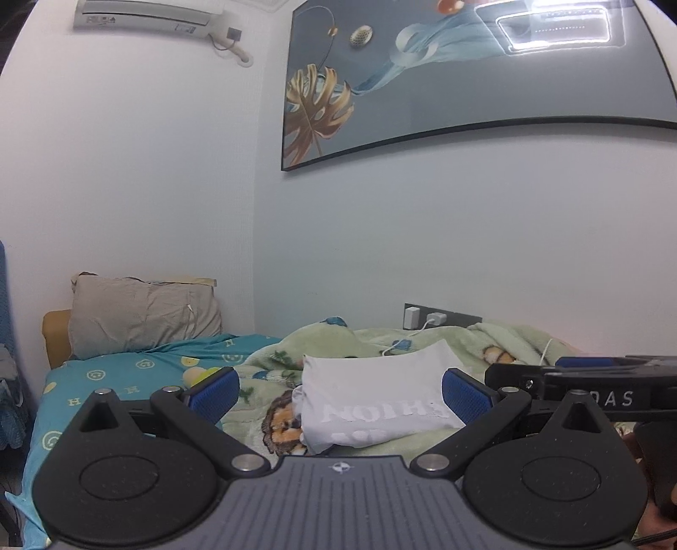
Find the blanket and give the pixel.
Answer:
[364,339]

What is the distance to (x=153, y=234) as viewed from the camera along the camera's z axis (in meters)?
1.248

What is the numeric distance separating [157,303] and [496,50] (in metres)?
1.468

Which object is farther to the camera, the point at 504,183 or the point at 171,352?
the point at 171,352

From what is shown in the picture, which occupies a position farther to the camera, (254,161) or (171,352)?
(254,161)

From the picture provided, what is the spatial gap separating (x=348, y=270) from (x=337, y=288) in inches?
3.73

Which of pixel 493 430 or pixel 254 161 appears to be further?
pixel 254 161

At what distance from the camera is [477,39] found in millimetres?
614

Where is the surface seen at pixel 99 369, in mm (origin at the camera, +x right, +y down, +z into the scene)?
(-850, 273, 843)

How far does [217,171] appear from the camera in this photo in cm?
142.3

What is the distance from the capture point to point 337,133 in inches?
41.93

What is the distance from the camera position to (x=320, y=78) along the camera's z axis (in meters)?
1.091

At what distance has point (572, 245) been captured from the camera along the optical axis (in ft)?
1.939

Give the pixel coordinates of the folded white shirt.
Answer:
(376, 398)

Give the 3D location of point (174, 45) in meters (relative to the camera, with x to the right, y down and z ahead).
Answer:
(-0.867, -1.286, 1.086)

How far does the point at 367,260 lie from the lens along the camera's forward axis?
1.067 meters

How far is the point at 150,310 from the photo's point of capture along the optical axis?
1.095 meters

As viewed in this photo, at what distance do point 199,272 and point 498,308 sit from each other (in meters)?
1.296

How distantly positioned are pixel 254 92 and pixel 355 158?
93.4cm
